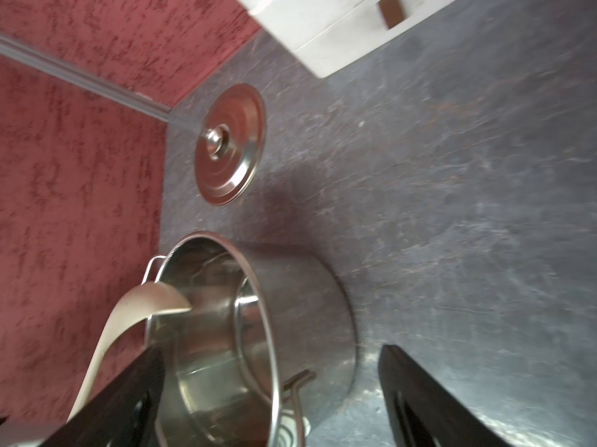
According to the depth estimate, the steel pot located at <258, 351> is 0.436 m from the camera.
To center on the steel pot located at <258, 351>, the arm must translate left.
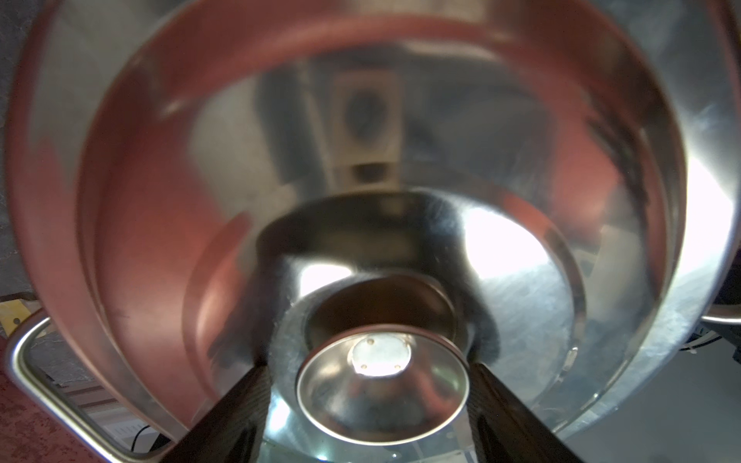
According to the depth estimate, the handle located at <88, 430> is 0.125 m from the camera.
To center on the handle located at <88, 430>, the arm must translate left.
